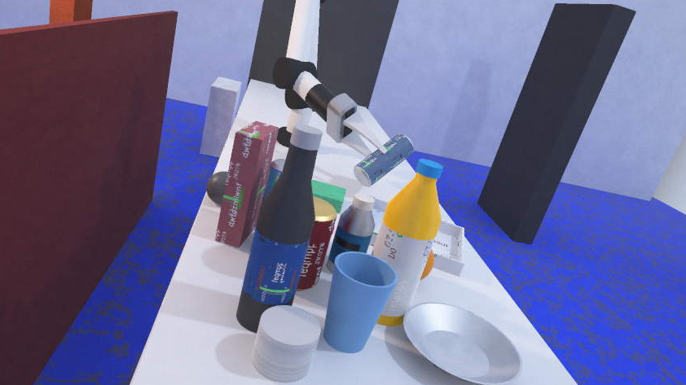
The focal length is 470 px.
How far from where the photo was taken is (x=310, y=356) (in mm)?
472

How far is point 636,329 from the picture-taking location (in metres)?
2.26

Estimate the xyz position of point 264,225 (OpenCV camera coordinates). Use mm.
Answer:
(-81, 33, 488)

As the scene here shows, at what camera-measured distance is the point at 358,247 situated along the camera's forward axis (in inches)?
26.34

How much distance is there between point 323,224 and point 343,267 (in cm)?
6.7

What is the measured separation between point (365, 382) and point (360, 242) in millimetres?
211

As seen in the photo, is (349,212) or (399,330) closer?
(399,330)

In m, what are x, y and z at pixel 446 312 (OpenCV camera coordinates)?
(0.138, 0.160, 0.637)

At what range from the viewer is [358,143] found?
1.05 meters

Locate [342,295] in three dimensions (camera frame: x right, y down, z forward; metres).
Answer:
(0.000, 0.110, 0.507)

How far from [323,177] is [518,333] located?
0.55 metres

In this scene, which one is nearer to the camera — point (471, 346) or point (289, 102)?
point (471, 346)

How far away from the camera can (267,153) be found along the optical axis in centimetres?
68.6

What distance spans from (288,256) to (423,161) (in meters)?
0.20

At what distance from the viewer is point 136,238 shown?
1.85 m

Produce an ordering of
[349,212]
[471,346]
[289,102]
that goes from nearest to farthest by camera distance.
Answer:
[471,346] → [349,212] → [289,102]

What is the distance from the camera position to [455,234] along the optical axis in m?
0.94

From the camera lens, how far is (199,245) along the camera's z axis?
664 millimetres

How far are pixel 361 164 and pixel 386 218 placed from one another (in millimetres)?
407

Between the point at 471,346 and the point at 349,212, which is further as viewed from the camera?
the point at 349,212

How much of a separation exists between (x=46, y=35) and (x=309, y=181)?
2.189ft

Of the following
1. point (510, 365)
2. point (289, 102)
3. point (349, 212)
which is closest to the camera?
point (510, 365)

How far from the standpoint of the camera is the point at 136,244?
1809 millimetres
